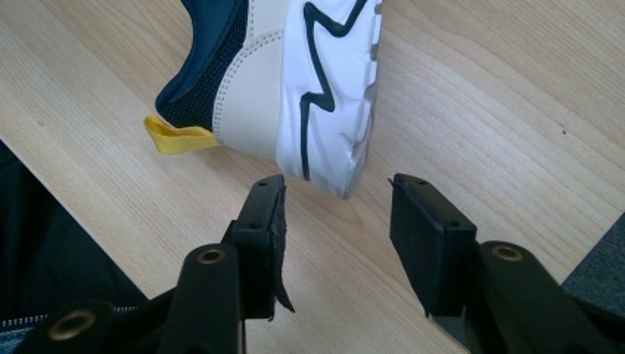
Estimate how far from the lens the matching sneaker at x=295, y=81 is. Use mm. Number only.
122
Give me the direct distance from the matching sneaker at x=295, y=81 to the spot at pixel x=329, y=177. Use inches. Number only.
1.6
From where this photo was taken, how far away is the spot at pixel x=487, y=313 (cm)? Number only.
6.4
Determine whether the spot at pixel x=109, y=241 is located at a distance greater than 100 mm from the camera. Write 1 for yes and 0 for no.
1
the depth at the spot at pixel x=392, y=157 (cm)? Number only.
19.0
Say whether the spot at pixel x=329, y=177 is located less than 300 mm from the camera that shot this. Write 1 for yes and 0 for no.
1
